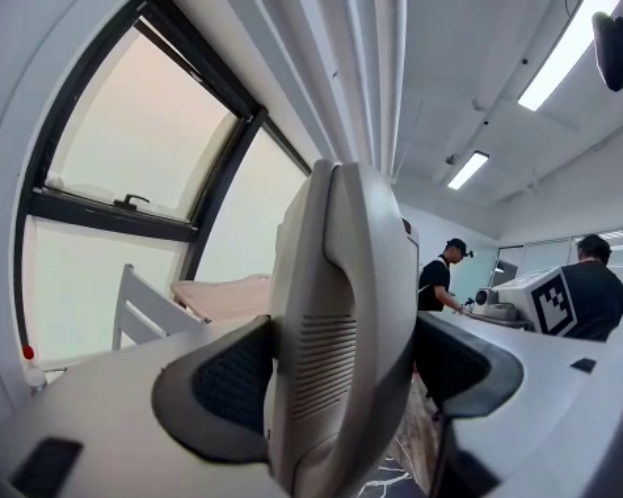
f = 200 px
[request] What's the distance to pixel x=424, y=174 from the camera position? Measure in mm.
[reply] 3719
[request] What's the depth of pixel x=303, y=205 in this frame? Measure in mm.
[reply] 104
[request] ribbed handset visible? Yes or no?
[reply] yes
